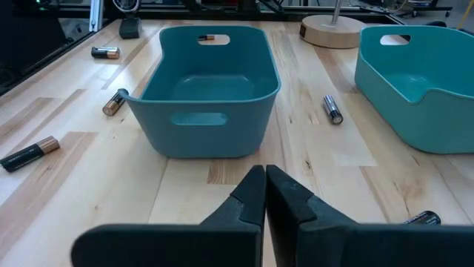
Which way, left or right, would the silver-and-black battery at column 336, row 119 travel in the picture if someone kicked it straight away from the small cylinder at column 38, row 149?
Right

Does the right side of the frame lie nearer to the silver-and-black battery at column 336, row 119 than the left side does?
Yes

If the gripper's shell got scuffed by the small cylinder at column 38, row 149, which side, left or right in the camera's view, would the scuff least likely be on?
Right

